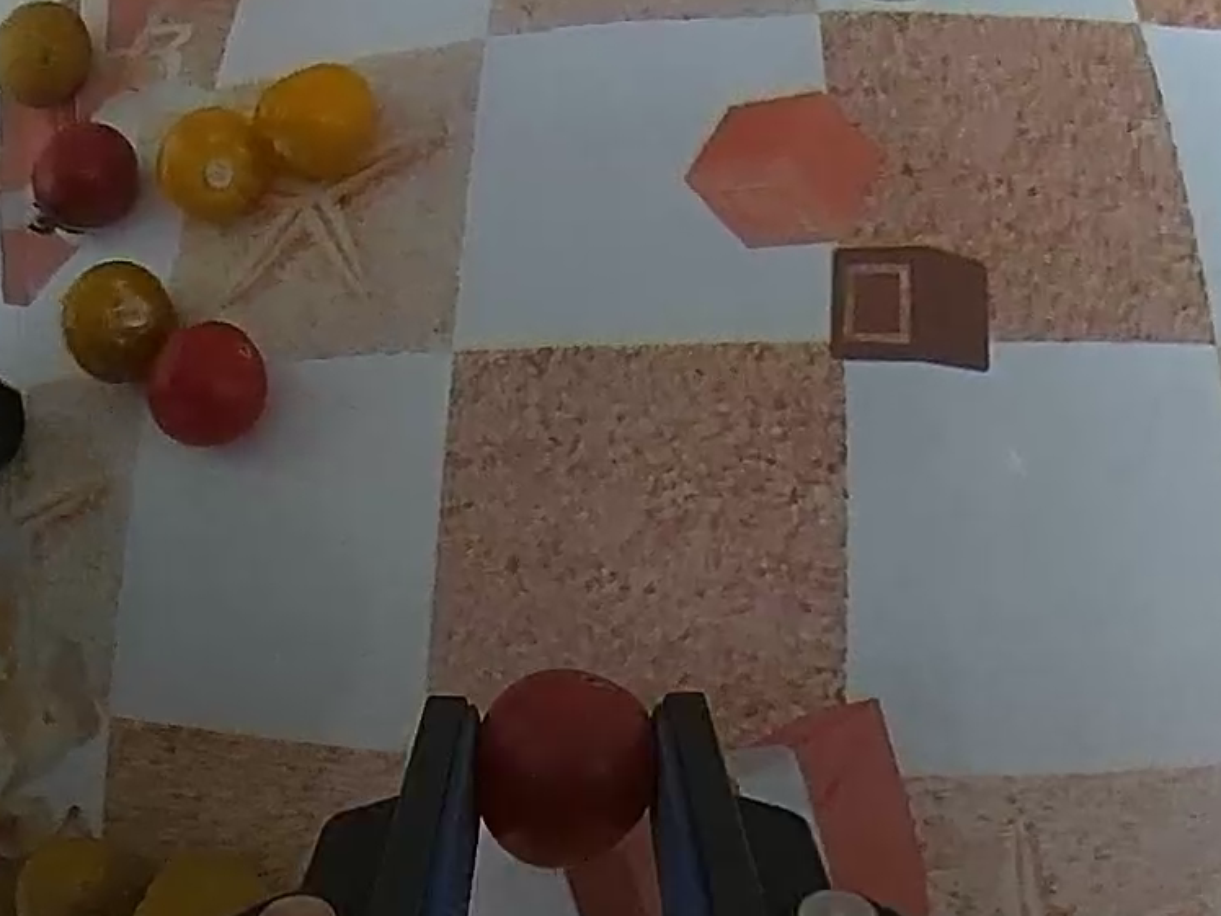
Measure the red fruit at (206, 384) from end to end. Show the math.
Real size ≈ 2.1 cm
Edge pixels: (206, 322), (206, 446)
Size in pixels = 446 − 322 = 124 px
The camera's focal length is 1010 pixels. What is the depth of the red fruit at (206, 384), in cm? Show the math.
Distance = focal length × real size ÷ size in pixels = 1010 × 2.1 ÷ 124 = 17.1 cm
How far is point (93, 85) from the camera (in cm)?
21.3
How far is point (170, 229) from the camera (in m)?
0.193
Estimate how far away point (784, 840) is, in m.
0.090
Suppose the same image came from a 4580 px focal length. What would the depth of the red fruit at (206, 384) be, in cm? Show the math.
Distance = focal length × real size ÷ size in pixels = 4580 × 2.1 ÷ 124 = 77.6 cm
